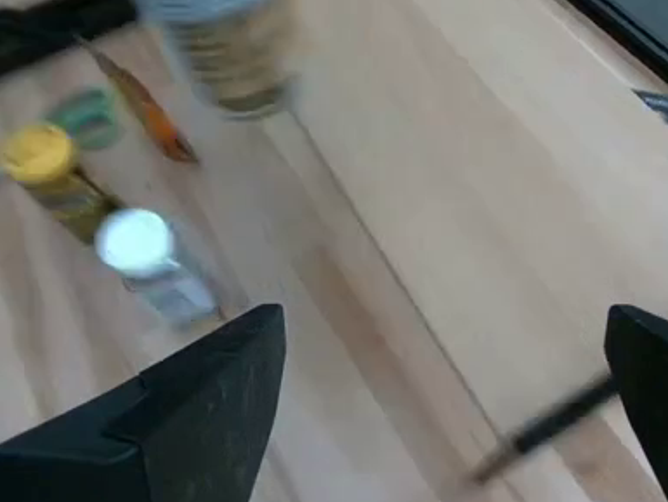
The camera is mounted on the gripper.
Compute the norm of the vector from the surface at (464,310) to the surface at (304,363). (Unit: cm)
18.3 cm
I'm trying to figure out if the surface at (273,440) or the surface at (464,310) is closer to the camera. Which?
the surface at (464,310)
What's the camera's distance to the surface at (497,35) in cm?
37.5 cm
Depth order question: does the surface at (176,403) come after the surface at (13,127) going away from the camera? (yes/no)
no
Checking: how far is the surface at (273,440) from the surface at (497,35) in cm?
32.9 cm
